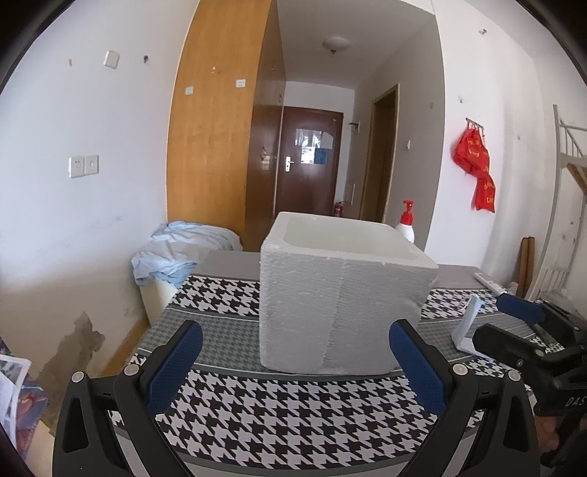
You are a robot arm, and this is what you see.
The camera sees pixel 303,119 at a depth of 336.6 cm.
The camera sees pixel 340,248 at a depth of 35.8 cm.
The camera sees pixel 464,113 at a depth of 103.9 cm.
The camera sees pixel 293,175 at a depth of 373.8 cm.
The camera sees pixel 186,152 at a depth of 127.1 cm.
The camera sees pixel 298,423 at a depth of 19.2 cm.
